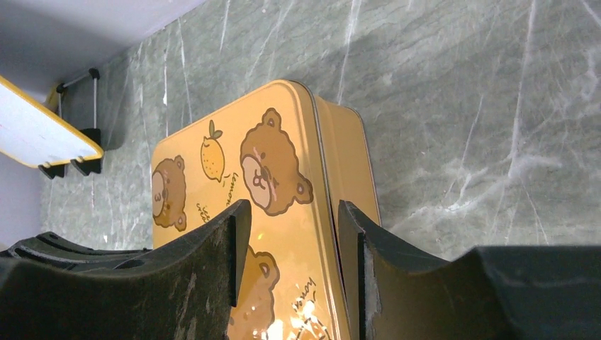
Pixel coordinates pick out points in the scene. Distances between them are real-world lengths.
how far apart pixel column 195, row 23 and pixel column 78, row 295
The distance is about 36.0 centimeters.
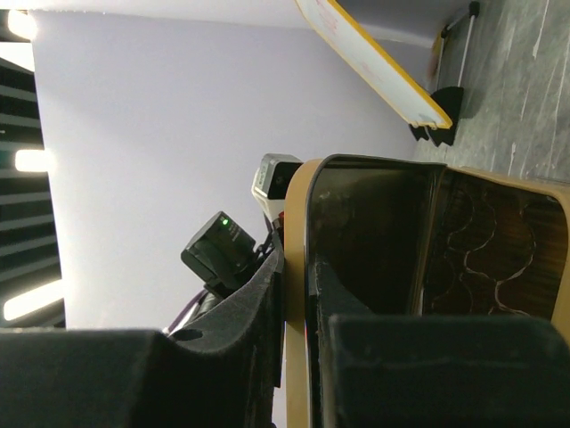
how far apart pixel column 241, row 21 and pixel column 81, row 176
The distance is about 52.1 centimeters.
